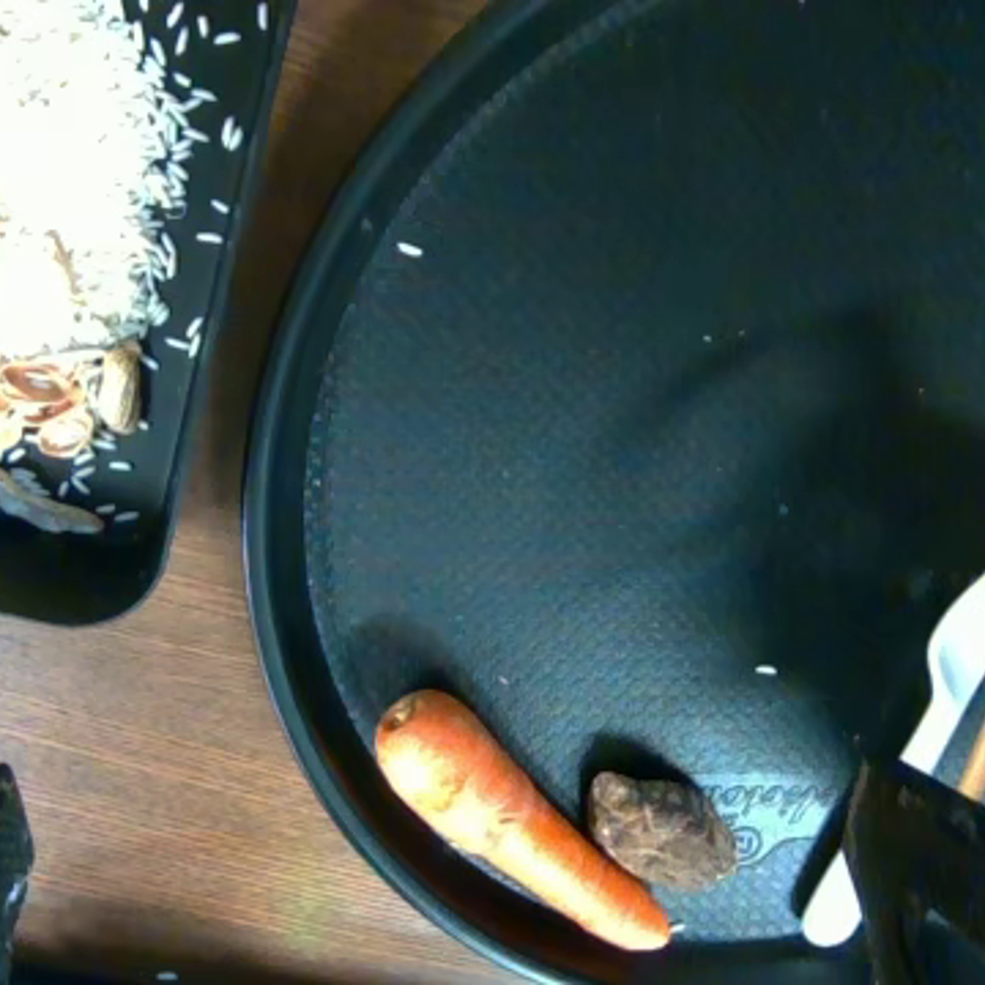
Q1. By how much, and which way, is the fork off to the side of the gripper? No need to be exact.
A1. 7 in right

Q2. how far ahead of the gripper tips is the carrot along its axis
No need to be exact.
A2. about 5 in

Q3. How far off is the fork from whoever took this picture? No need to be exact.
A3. about 11 in

